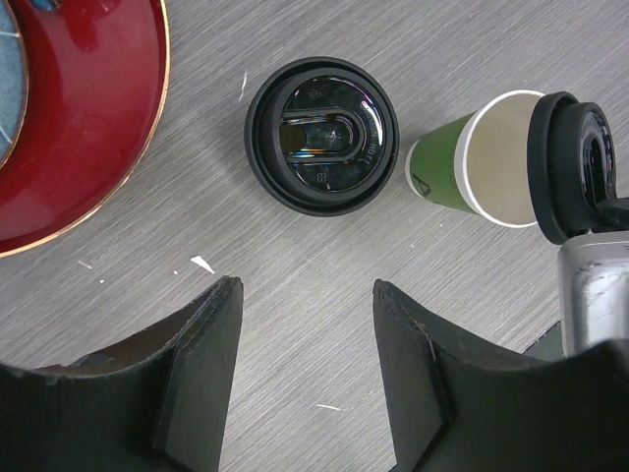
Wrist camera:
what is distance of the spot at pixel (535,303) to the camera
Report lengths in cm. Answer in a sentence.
The spot at pixel (535,303) lies at roughly 40.2 cm from the camera.
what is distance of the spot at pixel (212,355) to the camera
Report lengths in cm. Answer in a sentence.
The spot at pixel (212,355) lies at roughly 10.4 cm from the camera.
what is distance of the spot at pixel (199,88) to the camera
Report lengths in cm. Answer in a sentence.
The spot at pixel (199,88) lies at roughly 30.0 cm from the camera.
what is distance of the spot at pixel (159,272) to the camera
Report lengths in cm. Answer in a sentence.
The spot at pixel (159,272) lies at roughly 31.1 cm from the camera.
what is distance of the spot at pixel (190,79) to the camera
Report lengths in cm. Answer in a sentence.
The spot at pixel (190,79) lies at roughly 29.8 cm from the camera.
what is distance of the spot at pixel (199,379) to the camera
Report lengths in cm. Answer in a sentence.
The spot at pixel (199,379) lies at roughly 9.2 cm from the camera.
